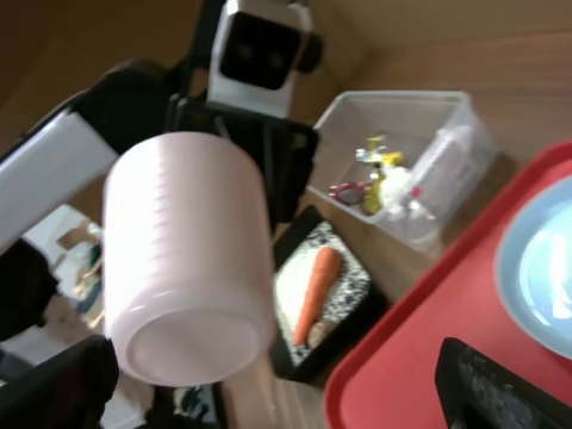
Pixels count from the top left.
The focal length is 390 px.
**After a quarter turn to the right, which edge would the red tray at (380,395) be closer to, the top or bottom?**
bottom

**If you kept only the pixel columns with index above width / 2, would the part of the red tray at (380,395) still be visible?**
yes

